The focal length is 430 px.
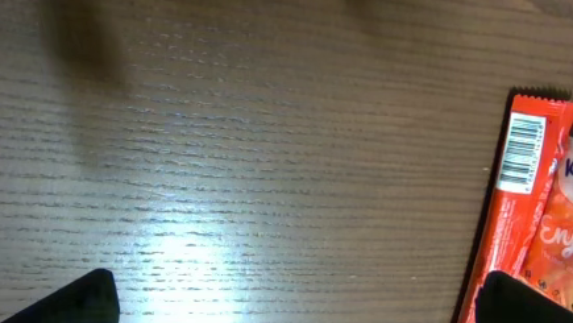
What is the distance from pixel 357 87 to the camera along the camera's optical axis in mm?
156

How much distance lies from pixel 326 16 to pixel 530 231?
134 millimetres

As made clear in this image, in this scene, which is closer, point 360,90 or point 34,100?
point 34,100

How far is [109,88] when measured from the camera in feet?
0.45

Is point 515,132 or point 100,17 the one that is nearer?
point 100,17

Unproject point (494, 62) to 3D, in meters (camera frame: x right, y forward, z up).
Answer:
(0.083, 0.167, 0.040)

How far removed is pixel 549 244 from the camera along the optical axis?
19.0cm

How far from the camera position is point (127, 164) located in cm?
14.5

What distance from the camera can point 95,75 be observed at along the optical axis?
13.3 centimetres

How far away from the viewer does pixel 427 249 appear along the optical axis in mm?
191

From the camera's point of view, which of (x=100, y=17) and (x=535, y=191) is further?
(x=535, y=191)

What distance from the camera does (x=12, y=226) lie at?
143 millimetres

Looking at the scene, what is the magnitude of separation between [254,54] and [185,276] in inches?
3.43

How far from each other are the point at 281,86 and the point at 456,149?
0.264 ft

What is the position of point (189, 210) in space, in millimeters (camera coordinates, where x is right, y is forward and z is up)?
(-35, 157, -17)

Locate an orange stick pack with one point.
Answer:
[523, 222]

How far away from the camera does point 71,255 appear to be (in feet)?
0.50

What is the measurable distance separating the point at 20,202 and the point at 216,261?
2.76 inches
